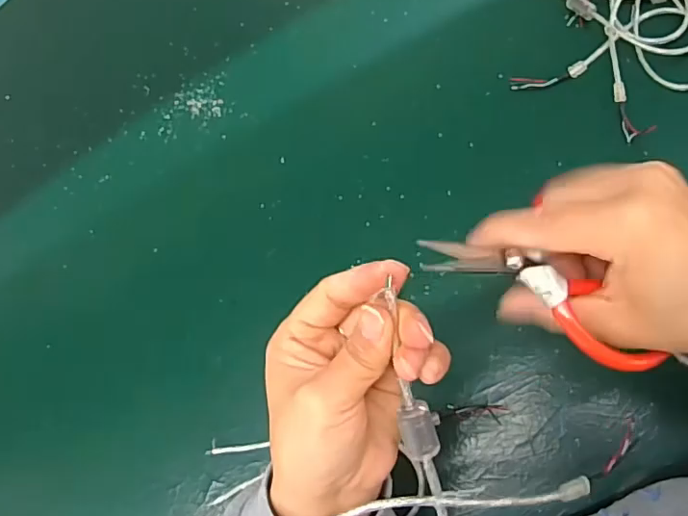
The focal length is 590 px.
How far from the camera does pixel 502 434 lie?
400 mm

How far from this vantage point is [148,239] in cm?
55.0

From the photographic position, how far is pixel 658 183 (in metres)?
0.208

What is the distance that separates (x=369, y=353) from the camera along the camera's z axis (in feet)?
0.808

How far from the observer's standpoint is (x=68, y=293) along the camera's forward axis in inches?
22.28

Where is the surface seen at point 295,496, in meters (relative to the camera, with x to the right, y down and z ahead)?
(-0.020, 0.109, 0.256)

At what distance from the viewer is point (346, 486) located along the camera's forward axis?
258 millimetres

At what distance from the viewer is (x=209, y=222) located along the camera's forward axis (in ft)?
1.741

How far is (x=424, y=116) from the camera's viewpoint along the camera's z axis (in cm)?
48.9

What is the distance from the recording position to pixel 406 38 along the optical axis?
0.517 m

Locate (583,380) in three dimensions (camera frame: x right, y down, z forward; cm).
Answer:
(17.2, 8.7, 39.1)

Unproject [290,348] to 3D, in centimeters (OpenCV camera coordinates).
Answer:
(-2.4, 4.1, 26.7)

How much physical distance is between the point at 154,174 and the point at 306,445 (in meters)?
0.406
